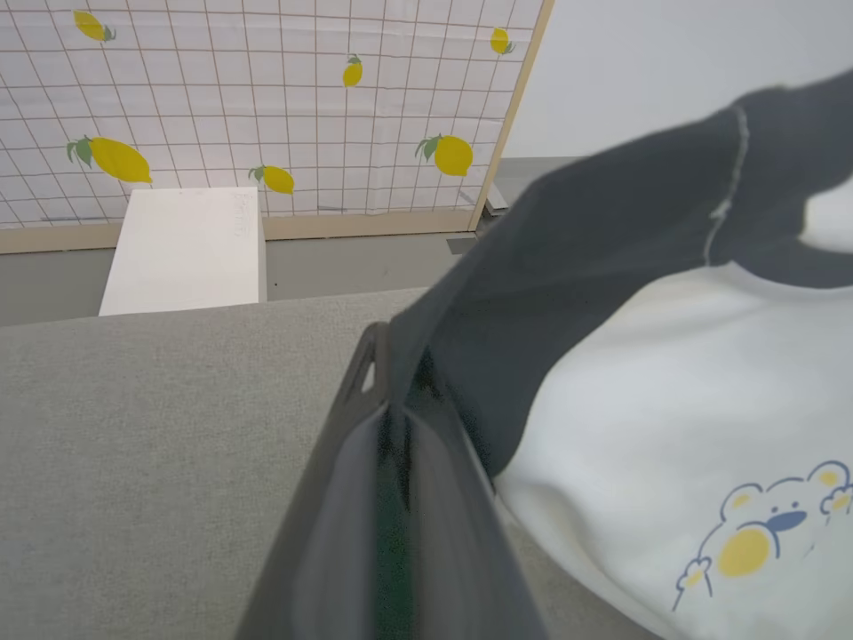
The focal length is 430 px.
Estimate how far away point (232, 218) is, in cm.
72.9
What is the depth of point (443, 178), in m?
0.851
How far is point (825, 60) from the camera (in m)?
1.002
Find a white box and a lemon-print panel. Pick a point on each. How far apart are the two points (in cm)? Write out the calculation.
White box: at (186, 249), depth ≈ 67.7 cm
Lemon-print panel: at (164, 88), depth ≈ 62.0 cm
Gap in the image plane ≈ 22.7 cm
Depth gap = 67.7 - 62.0 = 5.7 cm
Distance = √(gap in the image plane² + depth gap²) = √(22.7² + 5.7²) = 23.4 cm
